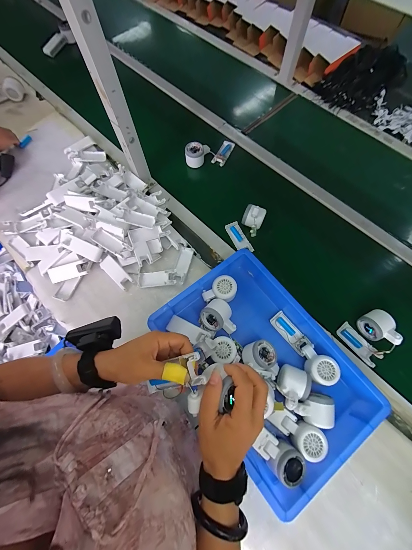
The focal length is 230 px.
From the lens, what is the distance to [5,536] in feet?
0.482

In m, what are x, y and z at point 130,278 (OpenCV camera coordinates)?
(-0.196, 0.010, 0.593)

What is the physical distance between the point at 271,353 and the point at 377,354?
25.5 cm

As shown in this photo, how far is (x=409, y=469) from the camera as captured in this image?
0.452 meters

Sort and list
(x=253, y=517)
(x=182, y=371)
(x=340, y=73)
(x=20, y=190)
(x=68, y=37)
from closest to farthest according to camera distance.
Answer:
1. (x=182, y=371)
2. (x=253, y=517)
3. (x=20, y=190)
4. (x=340, y=73)
5. (x=68, y=37)

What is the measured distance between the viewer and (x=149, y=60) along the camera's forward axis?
123.5 cm

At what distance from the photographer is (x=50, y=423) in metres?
0.226

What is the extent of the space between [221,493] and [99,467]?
146 millimetres

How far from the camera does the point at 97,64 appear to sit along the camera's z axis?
0.441 m

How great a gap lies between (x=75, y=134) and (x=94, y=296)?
22.69 inches

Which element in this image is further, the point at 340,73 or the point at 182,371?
the point at 340,73

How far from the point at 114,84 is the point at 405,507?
39.40 inches

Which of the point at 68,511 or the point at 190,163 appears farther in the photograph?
the point at 190,163

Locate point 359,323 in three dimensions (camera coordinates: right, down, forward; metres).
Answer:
(0.363, 0.115, 0.542)

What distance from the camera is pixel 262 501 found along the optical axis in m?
0.446

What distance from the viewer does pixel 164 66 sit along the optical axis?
1211 mm

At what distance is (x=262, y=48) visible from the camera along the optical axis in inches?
36.36

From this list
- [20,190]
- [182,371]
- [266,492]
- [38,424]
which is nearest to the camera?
[38,424]

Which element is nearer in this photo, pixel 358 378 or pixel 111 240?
pixel 358 378

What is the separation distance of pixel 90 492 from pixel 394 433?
22.78 inches

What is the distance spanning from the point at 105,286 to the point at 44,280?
16.2cm

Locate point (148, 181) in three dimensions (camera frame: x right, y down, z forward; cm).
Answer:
(-18.0, -29.1, 71.2)

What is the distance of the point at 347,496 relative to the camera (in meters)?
0.435
